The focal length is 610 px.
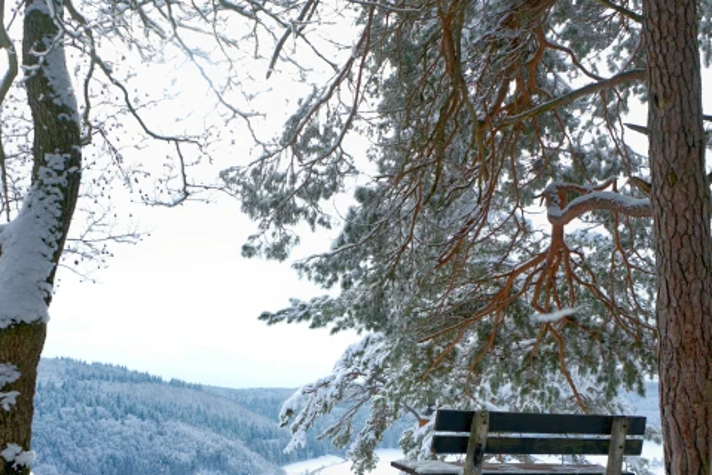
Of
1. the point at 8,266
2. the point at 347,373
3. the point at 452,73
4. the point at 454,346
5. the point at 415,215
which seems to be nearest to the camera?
the point at 8,266

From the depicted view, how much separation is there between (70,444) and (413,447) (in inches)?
1299

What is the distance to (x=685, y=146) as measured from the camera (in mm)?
4990

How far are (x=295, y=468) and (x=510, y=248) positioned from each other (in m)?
55.3

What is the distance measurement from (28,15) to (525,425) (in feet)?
17.2

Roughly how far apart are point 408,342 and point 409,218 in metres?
1.69

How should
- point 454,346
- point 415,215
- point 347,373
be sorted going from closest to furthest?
point 415,215 → point 454,346 → point 347,373

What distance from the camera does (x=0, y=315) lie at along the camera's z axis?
4.33 m

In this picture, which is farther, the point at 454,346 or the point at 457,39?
the point at 454,346

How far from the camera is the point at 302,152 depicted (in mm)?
7459

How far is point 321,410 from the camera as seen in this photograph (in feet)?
33.7

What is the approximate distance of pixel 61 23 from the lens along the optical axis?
188 inches

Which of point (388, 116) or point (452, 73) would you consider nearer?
point (452, 73)

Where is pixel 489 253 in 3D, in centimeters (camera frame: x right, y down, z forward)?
(184, 23, 848)

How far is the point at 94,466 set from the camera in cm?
3662

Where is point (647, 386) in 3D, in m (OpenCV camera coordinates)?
(3.98, 2.05, 8.34)

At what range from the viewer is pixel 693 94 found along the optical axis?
200 inches

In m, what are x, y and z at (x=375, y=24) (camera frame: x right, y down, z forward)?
(0.20, -2.18, 6.54)

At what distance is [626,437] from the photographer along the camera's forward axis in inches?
209

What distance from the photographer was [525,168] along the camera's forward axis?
8432 millimetres

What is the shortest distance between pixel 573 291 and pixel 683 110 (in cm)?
264

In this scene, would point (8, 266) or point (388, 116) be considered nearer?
point (8, 266)

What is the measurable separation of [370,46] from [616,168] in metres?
4.08
